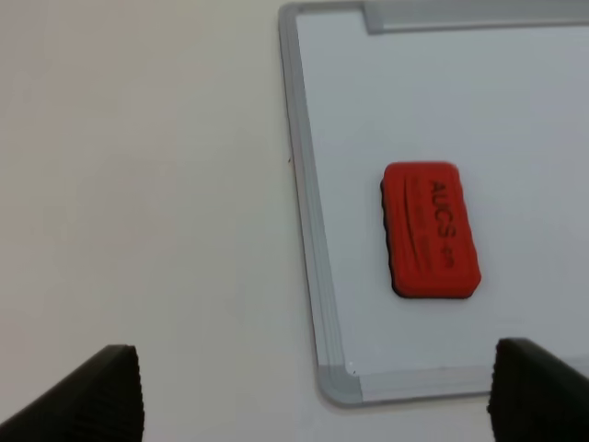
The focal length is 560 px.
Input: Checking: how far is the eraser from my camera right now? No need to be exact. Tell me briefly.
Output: Around 390 mm.
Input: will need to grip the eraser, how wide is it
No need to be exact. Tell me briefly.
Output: Roughly 59 mm.
